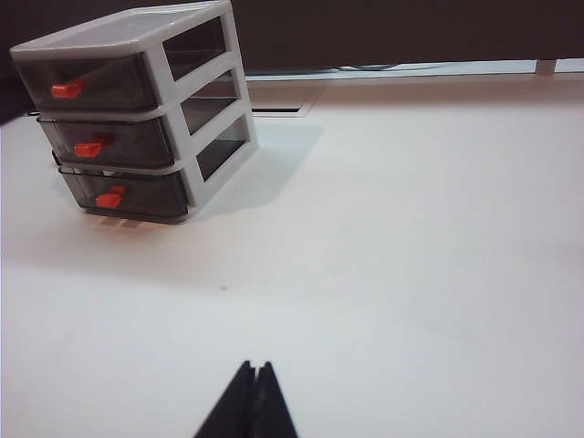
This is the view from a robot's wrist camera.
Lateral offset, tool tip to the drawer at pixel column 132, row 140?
Left 12.5 centimetres
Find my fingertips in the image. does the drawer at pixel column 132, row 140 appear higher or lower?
Higher
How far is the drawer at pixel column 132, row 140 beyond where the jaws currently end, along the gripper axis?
24.6 centimetres
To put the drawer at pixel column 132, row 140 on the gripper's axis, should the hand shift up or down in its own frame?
Down
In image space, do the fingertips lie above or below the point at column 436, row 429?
Above
